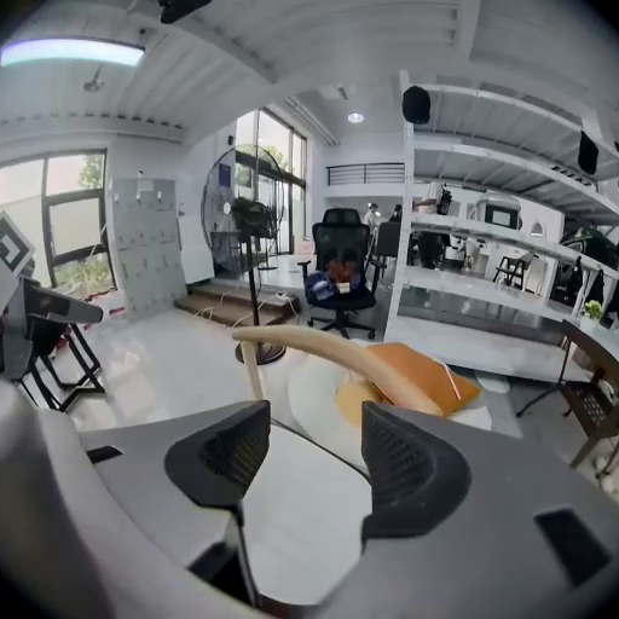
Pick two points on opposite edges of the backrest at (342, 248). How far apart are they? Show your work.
Actual size ≈ 49.1 cm
Endpoints: (316, 245), (366, 251)
Size in the image = √((366 - 316)² + (251 - 245)²) = 50 px
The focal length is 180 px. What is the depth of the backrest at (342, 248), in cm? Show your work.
Distance from the camera = focal length × actual size / size in the image = 180 × 49.1 / 50 = 176.8 cm
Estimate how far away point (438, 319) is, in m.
1.65
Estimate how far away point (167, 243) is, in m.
2.35
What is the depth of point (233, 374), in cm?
130.3
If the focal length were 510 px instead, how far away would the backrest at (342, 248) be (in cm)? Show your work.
Distance from the camera = focal length × actual size / size in the image = 510 × 49.1 / 50 = 500.8 cm
